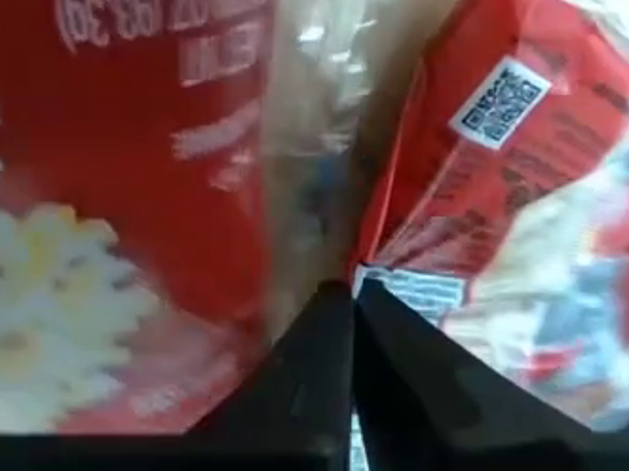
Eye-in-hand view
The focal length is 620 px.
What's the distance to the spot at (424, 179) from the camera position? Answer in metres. 0.119 metres
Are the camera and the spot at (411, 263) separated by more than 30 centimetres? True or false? False
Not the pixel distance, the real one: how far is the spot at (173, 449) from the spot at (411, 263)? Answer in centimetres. 9.8 centimetres
